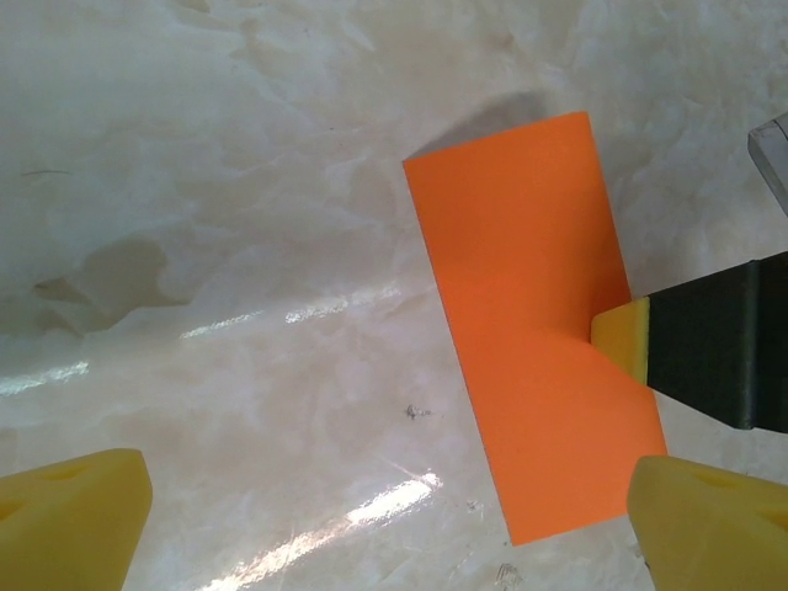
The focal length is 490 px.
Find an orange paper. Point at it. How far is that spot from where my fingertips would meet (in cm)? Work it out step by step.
Where the fingertips would meet: pixel (390, 476), depth ≈ 9.4 cm
Orange paper: pixel (512, 208), depth ≈ 21.8 cm
Forward = object depth - fingertip depth = 21.8 - 9.4 = 12.4 cm
Right of the fingertips ≈ 5.6 cm
Down from the fingertips ≈ -7.5 cm
Total distance = √(forward² + right² + down²) = √(12.4² + 5.6² + (-7.5)²) = 15.5 cm
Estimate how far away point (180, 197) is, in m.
0.174
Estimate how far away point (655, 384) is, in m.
0.178
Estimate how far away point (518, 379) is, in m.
0.220
